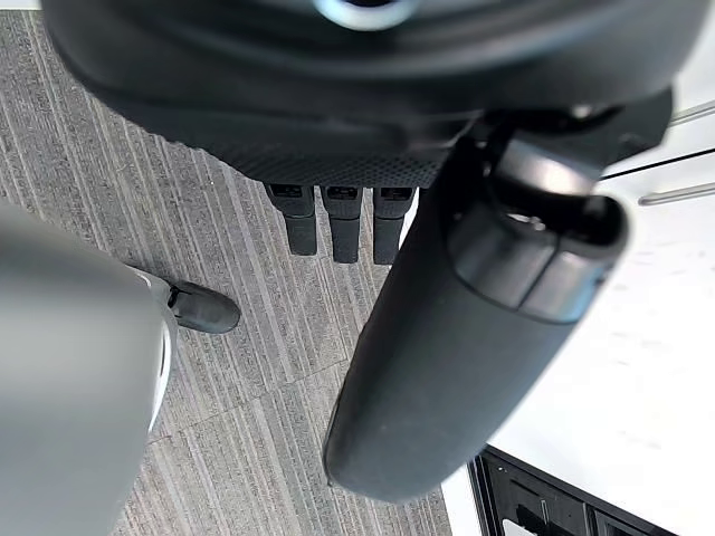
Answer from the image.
From where this photo was taken, how far away is point (342, 479)?
Answer: 7.1cm.
Need to know the nearer one: point (302, 51) or point (48, 372).
Answer: Point (302, 51), it seems.
Figure out whether point (193, 477) or point (12, 189) is nearer the camera.
Answer: Point (12, 189) sits closer.
For this photo, is point (275, 329) or point (434, 114) closer to the camera?
Answer: Point (434, 114) is nearer.
How far is point (275, 329) located from point (193, 477)?
Answer: ~27.1cm
